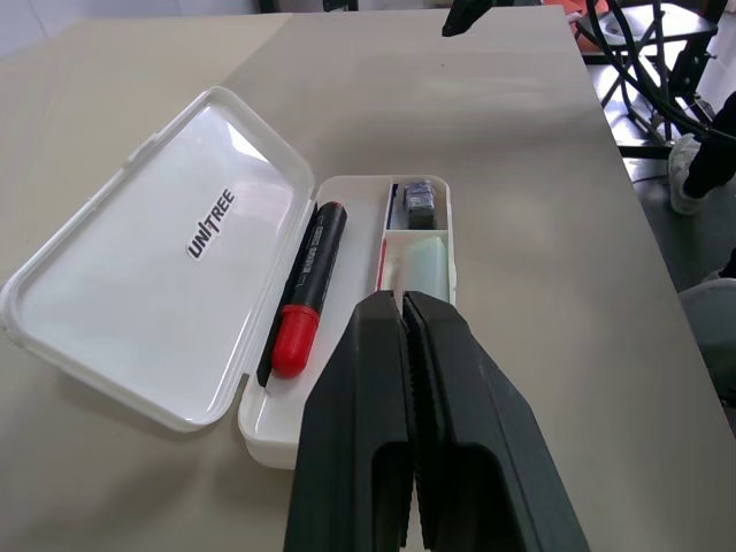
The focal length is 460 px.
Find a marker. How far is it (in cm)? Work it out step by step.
Position in the image: (300, 313)
Edges: (294, 285), (325, 293)
Apparent size = √((325 - 294)² + (293 - 285)²) = 32 px
True size ≈ 1.6 cm
Distance from the camera = focal length × true size / apparent size = 460 × 1.6 / 32 = 23.0 cm
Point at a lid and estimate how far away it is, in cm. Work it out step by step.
Position in the image: (150, 298)
Edges: (99, 191), (262, 351)
Apparent size = √((262 - 99)² + (351 - 191)²) = 228 px
True size ≈ 9.4 cm
Distance from the camera = focal length × true size / apparent size = 460 × 9.4 / 228 = 19.0 cm
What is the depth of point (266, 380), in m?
0.199
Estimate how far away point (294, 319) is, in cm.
21.0
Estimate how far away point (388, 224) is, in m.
0.277
